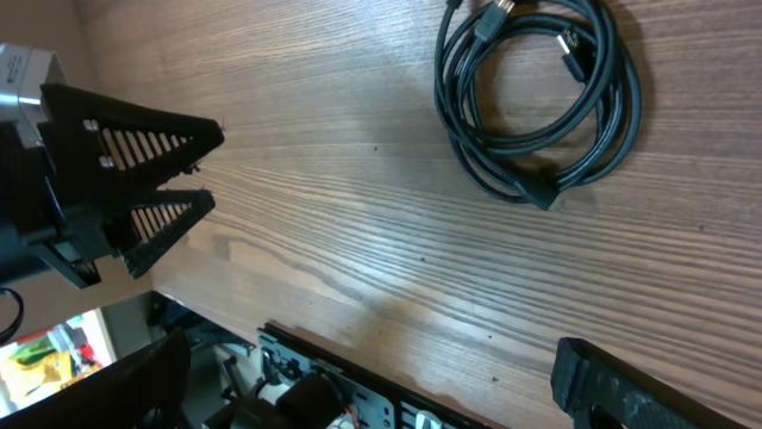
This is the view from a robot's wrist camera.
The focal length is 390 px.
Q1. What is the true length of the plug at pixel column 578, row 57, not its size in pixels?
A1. That's around 1.2 in.

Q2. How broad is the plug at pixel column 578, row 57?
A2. My estimate is 0.7 in.

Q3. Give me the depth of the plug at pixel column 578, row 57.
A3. 8.9 in, roughly.

